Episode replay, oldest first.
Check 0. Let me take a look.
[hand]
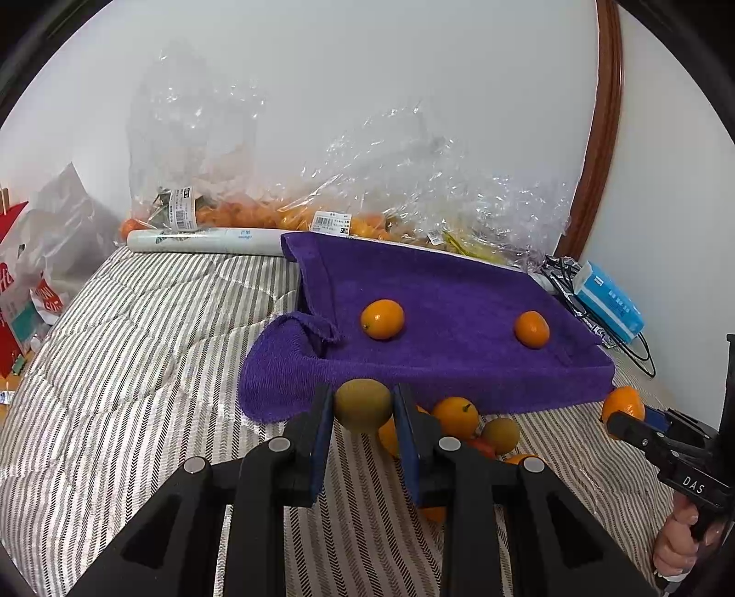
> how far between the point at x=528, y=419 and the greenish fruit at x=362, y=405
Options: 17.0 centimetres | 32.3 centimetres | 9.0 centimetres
17.0 centimetres
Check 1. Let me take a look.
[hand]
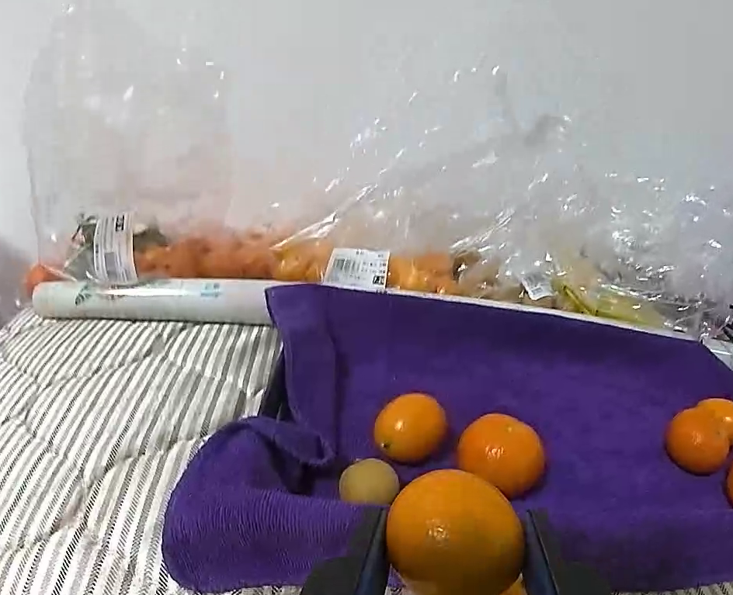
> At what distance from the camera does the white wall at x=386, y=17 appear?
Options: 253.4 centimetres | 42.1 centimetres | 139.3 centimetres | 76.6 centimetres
42.1 centimetres
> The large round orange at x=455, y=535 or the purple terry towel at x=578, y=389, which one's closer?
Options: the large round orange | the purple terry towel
the large round orange
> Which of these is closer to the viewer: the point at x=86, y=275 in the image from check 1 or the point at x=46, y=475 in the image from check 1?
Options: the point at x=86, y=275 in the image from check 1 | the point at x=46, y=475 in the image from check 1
the point at x=46, y=475 in the image from check 1
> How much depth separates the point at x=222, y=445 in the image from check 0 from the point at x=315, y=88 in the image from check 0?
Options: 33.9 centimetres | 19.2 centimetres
19.2 centimetres
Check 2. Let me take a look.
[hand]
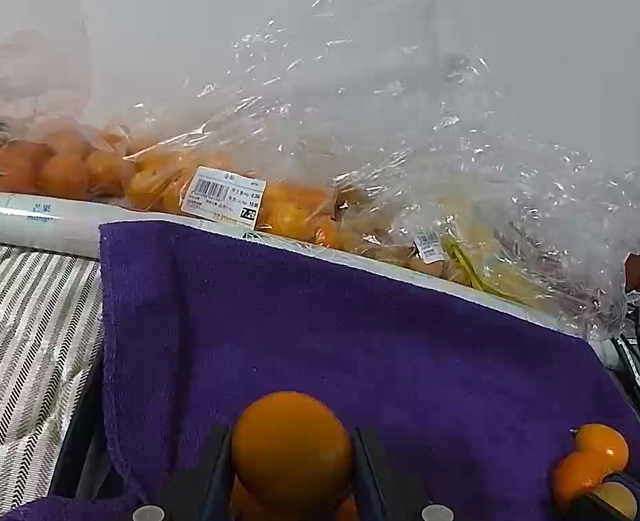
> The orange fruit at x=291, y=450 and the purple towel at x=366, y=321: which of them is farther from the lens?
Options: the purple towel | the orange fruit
the purple towel
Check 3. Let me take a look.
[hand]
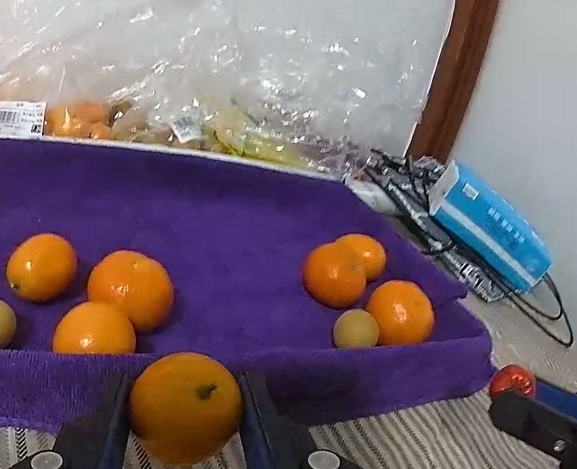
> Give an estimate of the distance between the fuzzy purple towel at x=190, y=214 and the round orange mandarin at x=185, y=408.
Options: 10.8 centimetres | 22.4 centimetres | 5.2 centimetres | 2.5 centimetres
22.4 centimetres
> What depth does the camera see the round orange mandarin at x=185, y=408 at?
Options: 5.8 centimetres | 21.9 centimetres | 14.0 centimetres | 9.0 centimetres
9.0 centimetres
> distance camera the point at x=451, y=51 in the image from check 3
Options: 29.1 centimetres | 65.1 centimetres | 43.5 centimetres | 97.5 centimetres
65.1 centimetres
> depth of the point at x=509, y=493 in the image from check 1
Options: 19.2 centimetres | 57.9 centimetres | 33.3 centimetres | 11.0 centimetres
19.2 centimetres
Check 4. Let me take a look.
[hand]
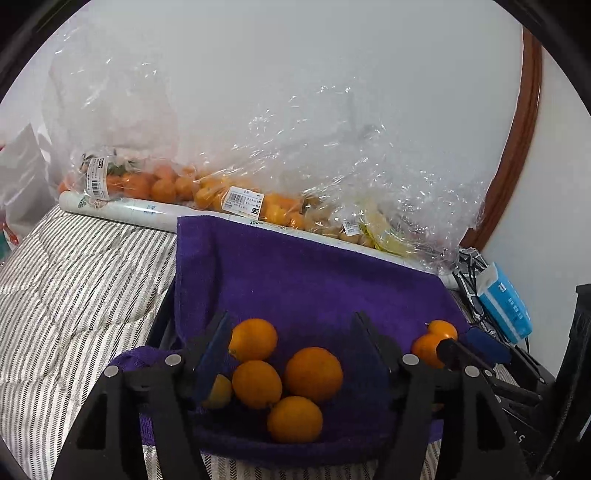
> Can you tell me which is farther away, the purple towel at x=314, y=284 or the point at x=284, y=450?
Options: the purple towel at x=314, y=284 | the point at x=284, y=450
the purple towel at x=314, y=284
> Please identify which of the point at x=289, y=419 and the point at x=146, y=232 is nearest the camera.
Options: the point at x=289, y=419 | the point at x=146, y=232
the point at x=289, y=419
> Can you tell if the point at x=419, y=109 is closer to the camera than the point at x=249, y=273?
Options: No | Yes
No
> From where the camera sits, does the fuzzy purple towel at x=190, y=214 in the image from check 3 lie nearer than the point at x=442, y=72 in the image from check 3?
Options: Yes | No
Yes
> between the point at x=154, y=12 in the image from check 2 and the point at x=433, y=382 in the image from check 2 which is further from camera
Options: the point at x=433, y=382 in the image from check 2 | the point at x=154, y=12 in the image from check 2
the point at x=154, y=12 in the image from check 2
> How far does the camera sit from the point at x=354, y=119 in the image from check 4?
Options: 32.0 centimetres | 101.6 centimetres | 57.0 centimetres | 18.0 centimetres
32.0 centimetres
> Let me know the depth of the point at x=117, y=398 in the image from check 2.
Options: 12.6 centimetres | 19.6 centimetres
12.6 centimetres
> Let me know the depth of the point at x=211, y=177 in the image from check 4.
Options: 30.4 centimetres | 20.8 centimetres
30.4 centimetres
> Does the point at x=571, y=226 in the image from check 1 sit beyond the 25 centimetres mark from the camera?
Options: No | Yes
Yes
